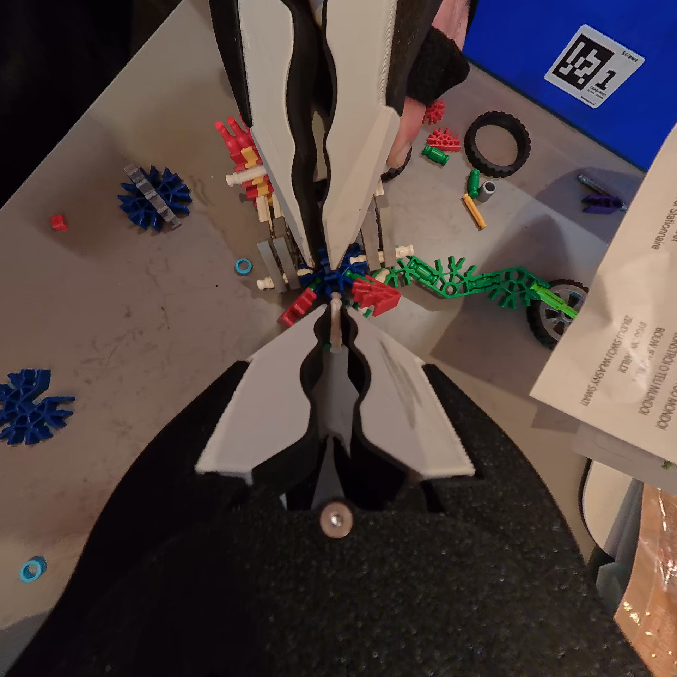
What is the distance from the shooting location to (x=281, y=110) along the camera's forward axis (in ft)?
0.373

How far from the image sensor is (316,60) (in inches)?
4.57

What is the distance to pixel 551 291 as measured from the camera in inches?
6.96

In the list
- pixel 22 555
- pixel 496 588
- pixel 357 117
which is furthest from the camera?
pixel 22 555

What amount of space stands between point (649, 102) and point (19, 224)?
0.374m

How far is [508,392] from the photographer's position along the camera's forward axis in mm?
172

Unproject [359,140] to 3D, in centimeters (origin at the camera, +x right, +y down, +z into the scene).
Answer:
(0.8, -7.3, 10.5)

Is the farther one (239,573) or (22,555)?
(22,555)

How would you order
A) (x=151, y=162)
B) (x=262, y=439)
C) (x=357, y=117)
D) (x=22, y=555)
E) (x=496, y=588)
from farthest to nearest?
(x=151, y=162), (x=22, y=555), (x=357, y=117), (x=262, y=439), (x=496, y=588)

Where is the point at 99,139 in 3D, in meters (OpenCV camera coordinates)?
(-0.145, -0.121, 0.173)

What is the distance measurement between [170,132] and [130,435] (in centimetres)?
18.2

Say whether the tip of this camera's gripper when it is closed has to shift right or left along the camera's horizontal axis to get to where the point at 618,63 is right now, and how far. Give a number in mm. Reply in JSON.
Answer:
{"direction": "right", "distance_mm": 160}

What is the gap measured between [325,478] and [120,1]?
39.5cm

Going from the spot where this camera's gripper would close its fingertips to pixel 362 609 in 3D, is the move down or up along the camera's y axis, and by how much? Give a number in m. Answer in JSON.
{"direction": "down", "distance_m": 0.054}

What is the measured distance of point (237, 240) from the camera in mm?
172

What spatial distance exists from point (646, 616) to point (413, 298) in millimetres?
196

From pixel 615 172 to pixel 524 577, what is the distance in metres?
0.275

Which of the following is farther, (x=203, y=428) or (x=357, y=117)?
(x=357, y=117)

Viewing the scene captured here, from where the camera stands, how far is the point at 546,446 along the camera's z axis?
169 millimetres

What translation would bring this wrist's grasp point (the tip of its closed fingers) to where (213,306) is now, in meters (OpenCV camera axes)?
(-0.073, -0.004, 0.013)

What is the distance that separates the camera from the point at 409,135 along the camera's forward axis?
131 mm

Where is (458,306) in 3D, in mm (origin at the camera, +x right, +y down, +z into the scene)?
(75, -20, 177)

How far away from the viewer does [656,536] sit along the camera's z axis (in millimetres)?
151

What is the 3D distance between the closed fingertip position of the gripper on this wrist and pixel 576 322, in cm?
9.8

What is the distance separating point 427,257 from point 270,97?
0.116m

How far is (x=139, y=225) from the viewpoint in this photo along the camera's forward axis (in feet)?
0.531

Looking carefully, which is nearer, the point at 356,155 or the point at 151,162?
the point at 356,155
